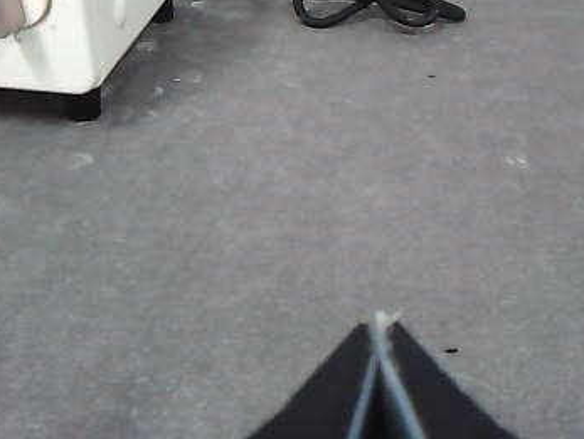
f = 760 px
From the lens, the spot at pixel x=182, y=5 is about 56cm away.
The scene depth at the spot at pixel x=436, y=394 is 10cm.
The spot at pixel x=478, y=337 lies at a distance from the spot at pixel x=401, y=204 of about 9cm.
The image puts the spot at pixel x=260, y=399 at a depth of 27cm.
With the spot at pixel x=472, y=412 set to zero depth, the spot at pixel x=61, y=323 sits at 20cm.
